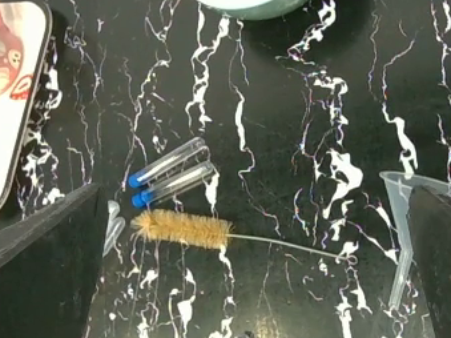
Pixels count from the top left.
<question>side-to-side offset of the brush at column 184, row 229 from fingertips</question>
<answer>left 6.7 centimeters</answer>
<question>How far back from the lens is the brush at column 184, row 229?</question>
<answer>roughly 46.5 centimeters</answer>
